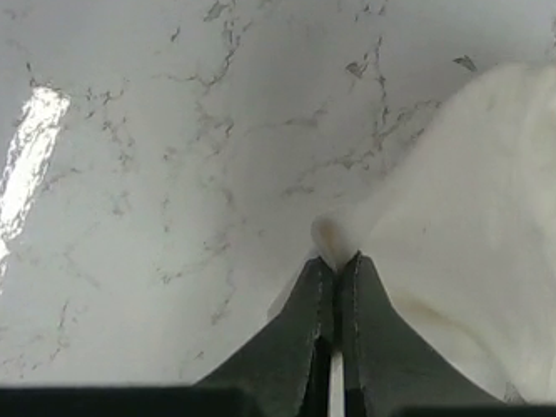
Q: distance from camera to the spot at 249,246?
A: 32.5 centimetres
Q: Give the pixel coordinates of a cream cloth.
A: 553,239
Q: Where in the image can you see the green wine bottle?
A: Not in view
